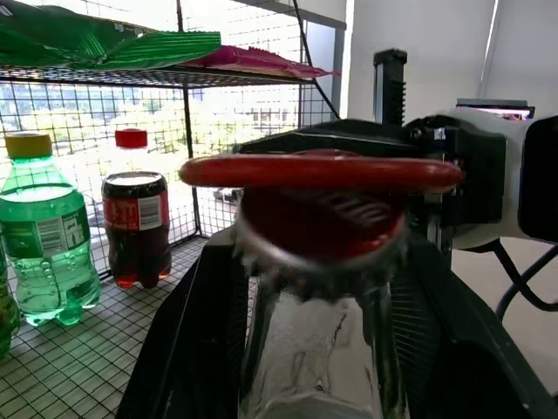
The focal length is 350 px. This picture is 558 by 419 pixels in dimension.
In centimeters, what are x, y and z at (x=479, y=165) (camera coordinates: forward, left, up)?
(12.7, -7.5, 1.6)

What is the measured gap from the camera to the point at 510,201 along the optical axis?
0.132 m

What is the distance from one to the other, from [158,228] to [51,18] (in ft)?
0.784

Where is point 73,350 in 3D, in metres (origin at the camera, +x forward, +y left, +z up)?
(0.270, 0.164, -0.114)

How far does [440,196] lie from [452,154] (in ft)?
0.050

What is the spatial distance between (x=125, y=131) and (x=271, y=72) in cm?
15.9

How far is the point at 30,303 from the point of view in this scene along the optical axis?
0.932 feet

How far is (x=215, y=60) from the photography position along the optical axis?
20.4 centimetres

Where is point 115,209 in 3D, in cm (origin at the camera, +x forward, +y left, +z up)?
(32.8, 15.7, -0.1)

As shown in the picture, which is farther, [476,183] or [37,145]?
[37,145]

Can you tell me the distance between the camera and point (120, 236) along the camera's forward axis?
33.5 cm

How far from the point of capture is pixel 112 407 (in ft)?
0.720

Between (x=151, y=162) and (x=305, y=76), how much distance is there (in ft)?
0.571

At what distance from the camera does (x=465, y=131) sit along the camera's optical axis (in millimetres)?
125

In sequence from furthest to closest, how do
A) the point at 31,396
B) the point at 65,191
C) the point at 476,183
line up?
the point at 65,191, the point at 31,396, the point at 476,183

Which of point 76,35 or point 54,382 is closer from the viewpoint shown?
point 76,35

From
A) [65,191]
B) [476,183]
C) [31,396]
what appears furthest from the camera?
[65,191]

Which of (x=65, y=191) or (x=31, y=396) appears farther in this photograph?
(x=65, y=191)

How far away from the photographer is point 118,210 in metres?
0.327

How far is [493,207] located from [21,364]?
0.325 meters

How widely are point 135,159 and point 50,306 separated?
15.0 cm

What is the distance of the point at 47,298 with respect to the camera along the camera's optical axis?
286 millimetres

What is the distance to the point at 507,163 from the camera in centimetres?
13.1
